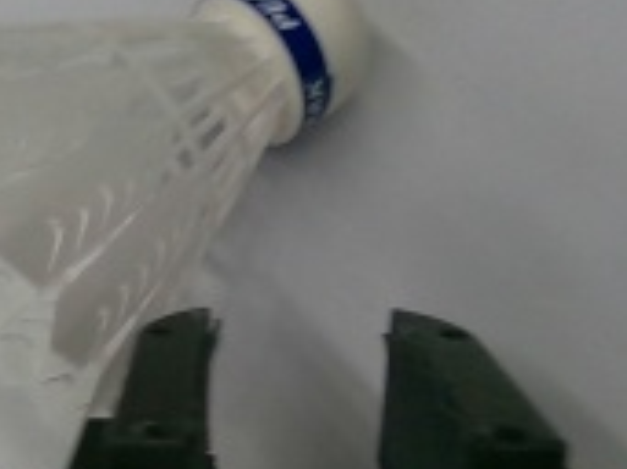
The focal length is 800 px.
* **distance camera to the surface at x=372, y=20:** 0.16 metres
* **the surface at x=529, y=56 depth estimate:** 0.15 metres
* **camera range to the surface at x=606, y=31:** 0.15 metres
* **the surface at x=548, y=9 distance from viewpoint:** 0.16 metres
